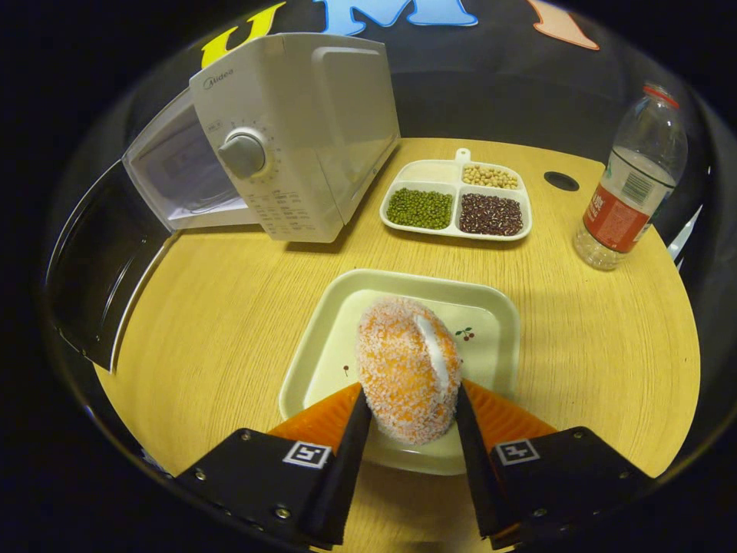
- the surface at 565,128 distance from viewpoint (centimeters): 27
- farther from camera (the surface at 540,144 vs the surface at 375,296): surface at 540,144
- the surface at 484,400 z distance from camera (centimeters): 10
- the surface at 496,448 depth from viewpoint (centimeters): 6
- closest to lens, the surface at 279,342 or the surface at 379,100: surface at 279,342
